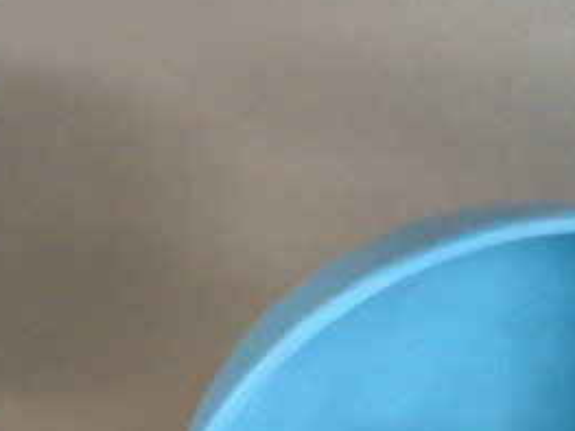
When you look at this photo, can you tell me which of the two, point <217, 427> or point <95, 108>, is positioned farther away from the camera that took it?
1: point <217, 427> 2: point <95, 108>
2
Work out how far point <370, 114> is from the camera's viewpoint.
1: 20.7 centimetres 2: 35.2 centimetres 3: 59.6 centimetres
2
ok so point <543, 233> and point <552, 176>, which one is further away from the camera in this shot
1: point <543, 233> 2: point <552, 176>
2
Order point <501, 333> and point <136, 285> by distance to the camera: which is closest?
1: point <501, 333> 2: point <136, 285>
1
